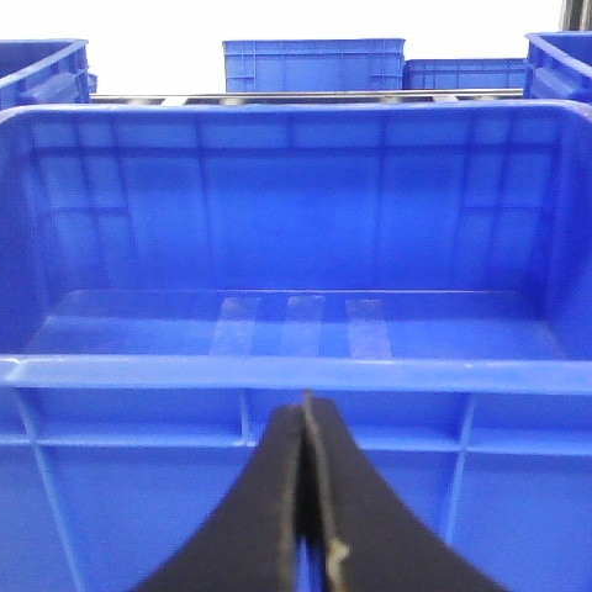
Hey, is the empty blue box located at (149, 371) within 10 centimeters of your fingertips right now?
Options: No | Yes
Yes
